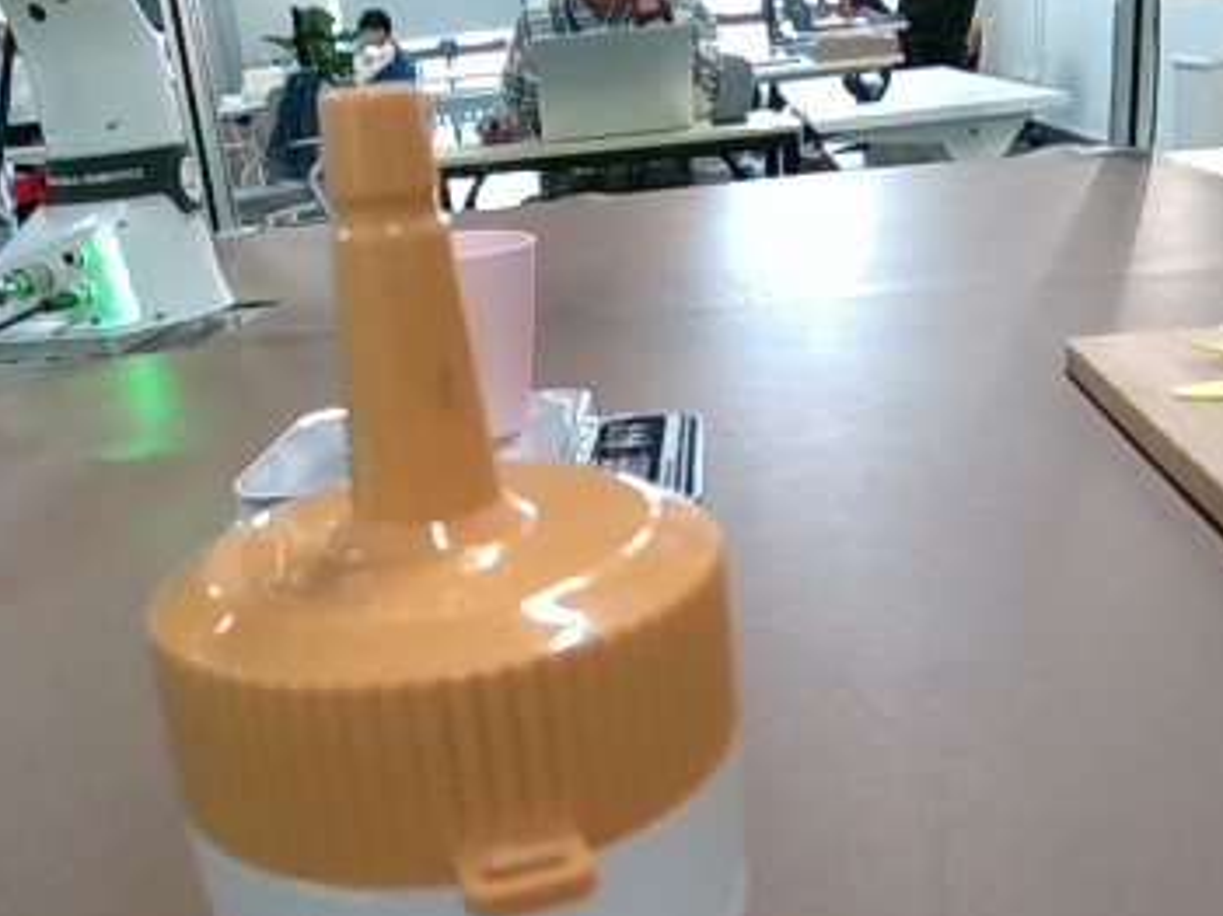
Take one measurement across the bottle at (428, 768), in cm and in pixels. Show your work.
Actual size ~ 4.7 cm
Endpoints: (183, 796), (735, 734)
Apparent size = sqrt((735 - 183)**2 + (796 - 734)**2) = 555 px
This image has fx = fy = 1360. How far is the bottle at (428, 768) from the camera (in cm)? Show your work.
Distance = focal length * actual size / apparent size = 1360 * 4.7 / 555 = 11.5 cm
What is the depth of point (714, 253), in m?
1.247
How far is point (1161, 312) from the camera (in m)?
0.854
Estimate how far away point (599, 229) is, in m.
1.476
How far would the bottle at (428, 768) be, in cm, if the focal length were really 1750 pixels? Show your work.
Distance = focal length * actual size / apparent size = 1750 * 4.7 / 555 = 14.8 cm
